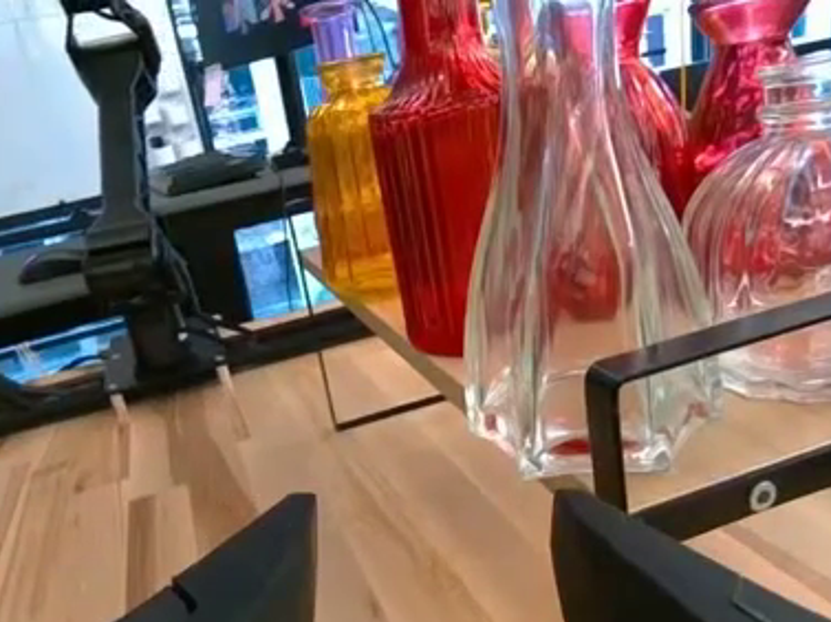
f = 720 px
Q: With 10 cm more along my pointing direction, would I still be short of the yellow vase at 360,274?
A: Yes
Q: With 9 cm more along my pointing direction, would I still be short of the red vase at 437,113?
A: Yes
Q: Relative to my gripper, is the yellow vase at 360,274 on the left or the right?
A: Left
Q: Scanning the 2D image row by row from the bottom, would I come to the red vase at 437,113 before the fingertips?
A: No
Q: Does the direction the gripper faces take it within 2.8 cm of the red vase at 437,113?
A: No
